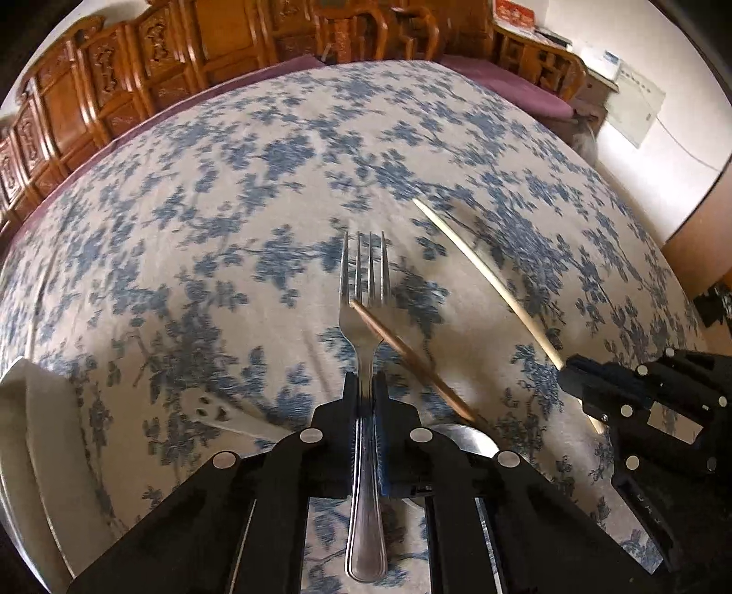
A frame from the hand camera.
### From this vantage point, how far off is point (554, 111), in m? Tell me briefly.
Point (554, 111) appears at a camera distance of 0.584 m.

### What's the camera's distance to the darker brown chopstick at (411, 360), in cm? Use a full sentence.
The depth of the darker brown chopstick at (411, 360) is 13.7 cm.

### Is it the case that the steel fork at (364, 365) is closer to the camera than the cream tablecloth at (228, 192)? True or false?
true

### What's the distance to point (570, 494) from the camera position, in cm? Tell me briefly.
Point (570, 494) has a depth from the camera of 10.2 cm.

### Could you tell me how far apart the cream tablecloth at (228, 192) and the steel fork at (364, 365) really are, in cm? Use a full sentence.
The straight-line distance between the cream tablecloth at (228, 192) and the steel fork at (364, 365) is 17.7 cm.

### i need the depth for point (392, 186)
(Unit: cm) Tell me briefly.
Point (392, 186) sits 19.4 cm from the camera.

